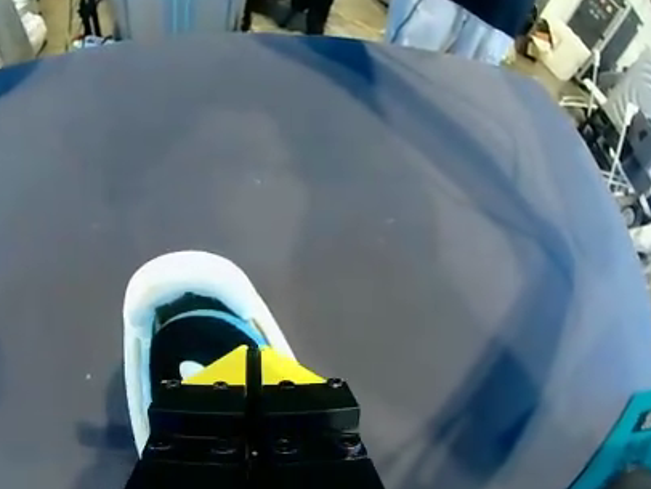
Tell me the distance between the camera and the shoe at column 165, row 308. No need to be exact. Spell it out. Twelve centimetres
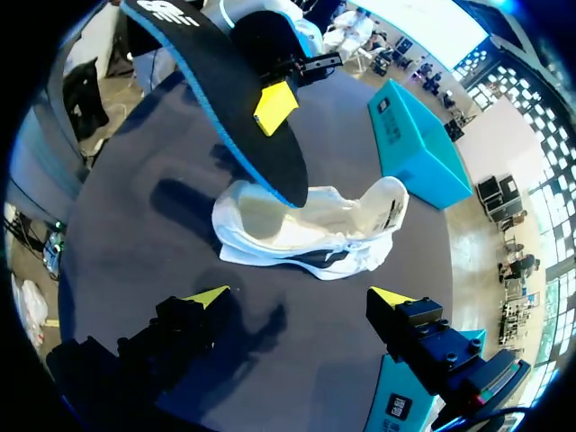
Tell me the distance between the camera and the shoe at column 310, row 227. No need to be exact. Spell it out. Twenty-eight centimetres
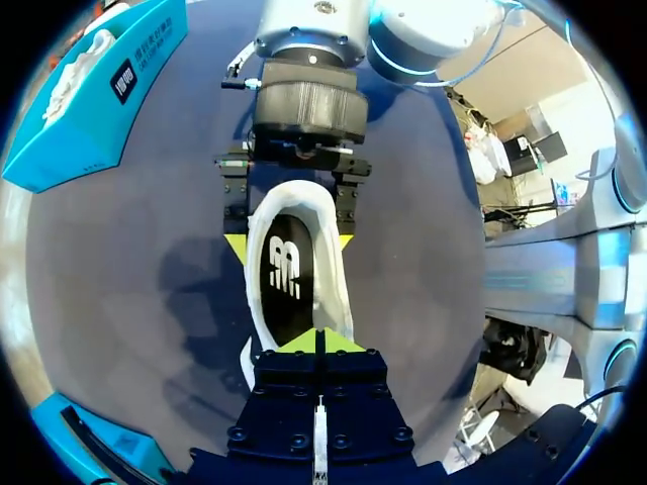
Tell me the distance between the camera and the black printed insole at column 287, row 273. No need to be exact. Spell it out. Twenty centimetres
